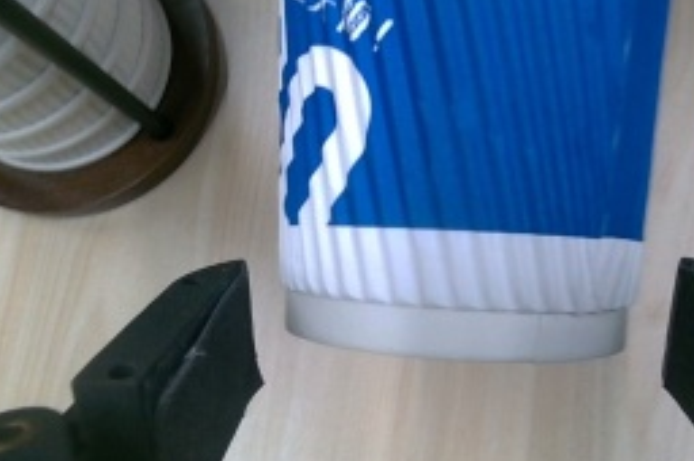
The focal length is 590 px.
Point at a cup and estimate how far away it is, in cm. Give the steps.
Position in the image: (459, 136)
Endpoints: (283, 146), (651, 146)
Span in pixels = 651 - 283 = 368 px
True span ≈ 5.2 cm
Depth = focal length * true span / span in pixels = 590 * 5.2 / 368 = 8.3 cm
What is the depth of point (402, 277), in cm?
7.9
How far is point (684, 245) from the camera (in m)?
0.20
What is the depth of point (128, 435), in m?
0.07
